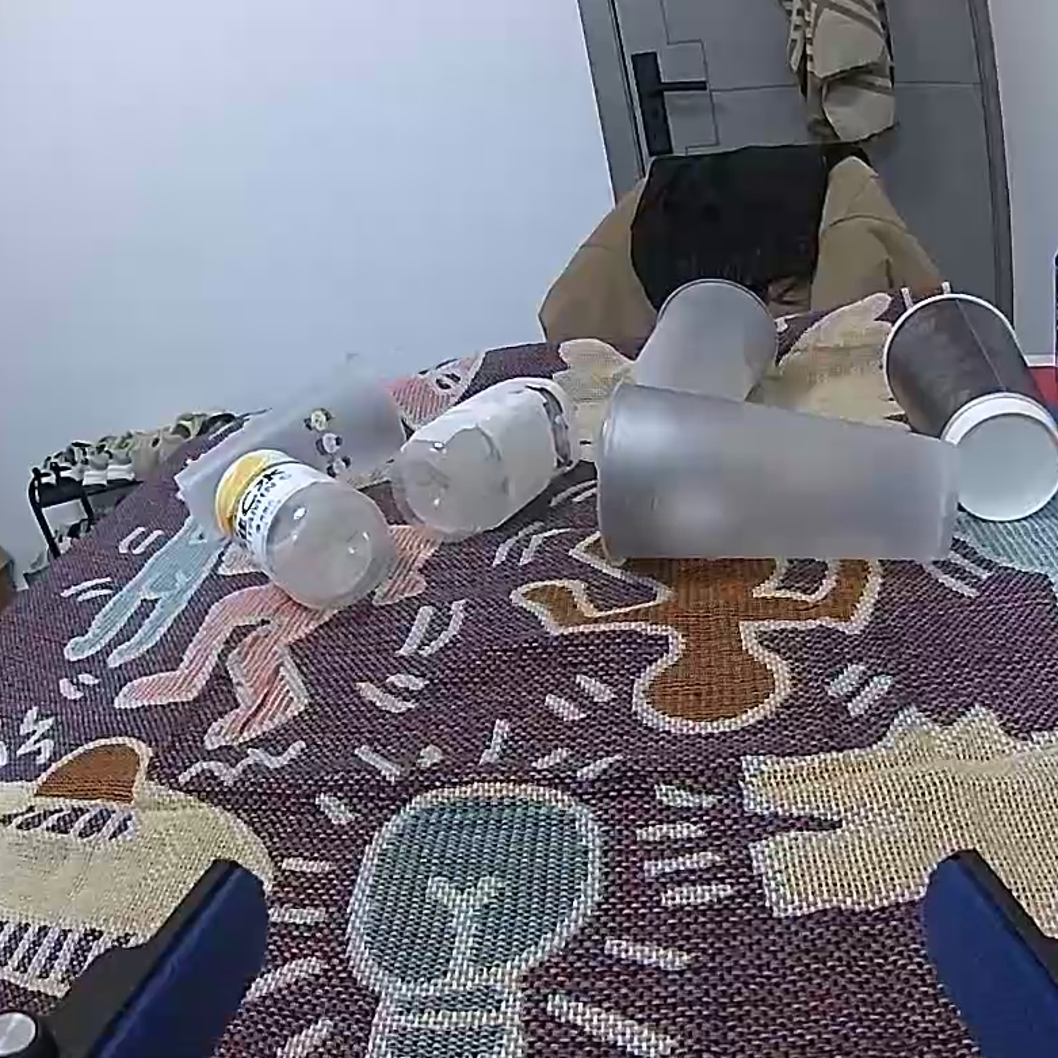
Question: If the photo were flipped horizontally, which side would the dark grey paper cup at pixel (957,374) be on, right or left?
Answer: left

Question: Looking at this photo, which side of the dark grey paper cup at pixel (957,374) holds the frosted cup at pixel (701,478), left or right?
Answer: left

